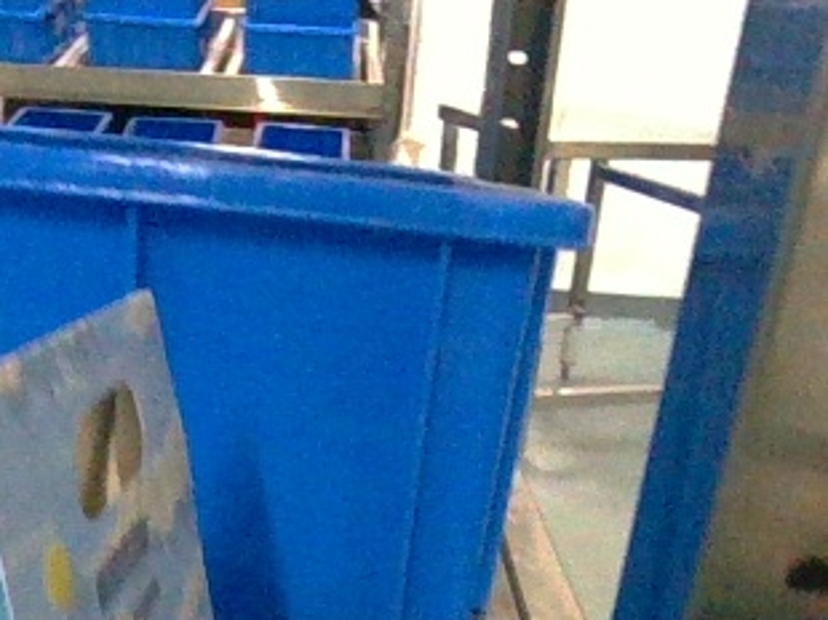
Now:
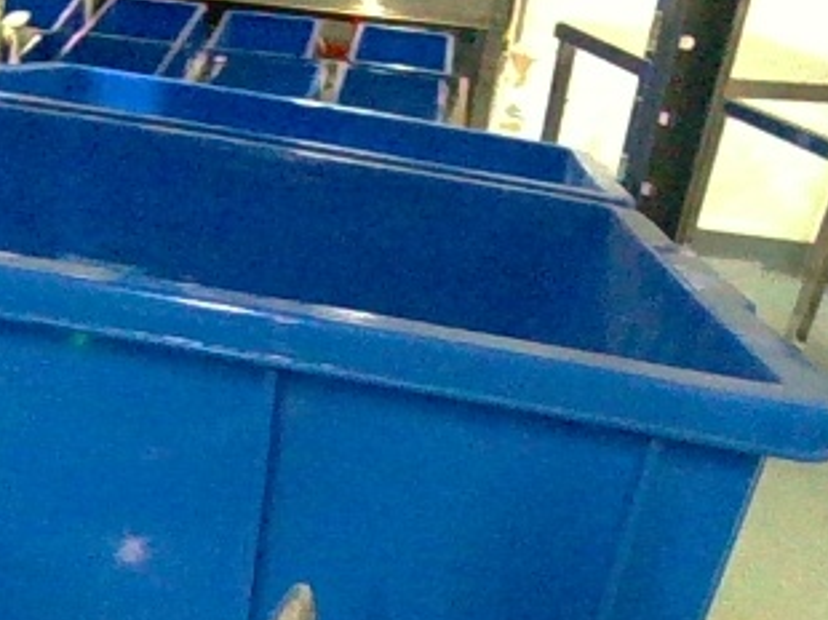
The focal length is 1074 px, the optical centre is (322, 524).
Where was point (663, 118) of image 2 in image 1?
[504, 125]
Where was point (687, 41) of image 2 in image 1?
[517, 56]
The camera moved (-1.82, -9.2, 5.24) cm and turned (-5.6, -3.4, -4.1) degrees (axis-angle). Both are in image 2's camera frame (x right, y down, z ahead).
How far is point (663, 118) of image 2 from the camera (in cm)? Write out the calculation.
In image 1: (504, 125)
Lens distortion: small
Without the rotation = (504, 125) rotated by (5.6, 3.4, 4.1) degrees = (613, 12)
Disparity in y = 12 − 118 = -106 px
Pixels from centre = 12 − 524 = -512 px
Depth = (focal length × move down − pixels from centre × move ahead) / disparity = (1074 × (-9.2) − (-512) × 5.24) / (-106) = (-9880.8 − (-2682.88)) / (-106) = -7197.92 / (-106) = 67.9 cm
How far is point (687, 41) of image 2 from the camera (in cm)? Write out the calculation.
In image 1: (517, 56)
Lens distortion: small
Without the rotation = (517, 56) rotated by (5.6, 3.4, 4.1) degrees = (634, -64)
Disparity in y = -64 − 41 = -105 px
Pixels from centre = -64 − 524 = -588 px
Depth = (focal length × move down − pixels from centre × move ahead) / disparity = (1074 × (-9.2) − (-588) × 5.24) / (-105) = (-9880.8 − (-3081.12)) / (-105) = -6799.68 / (-105) = 64.8 cm
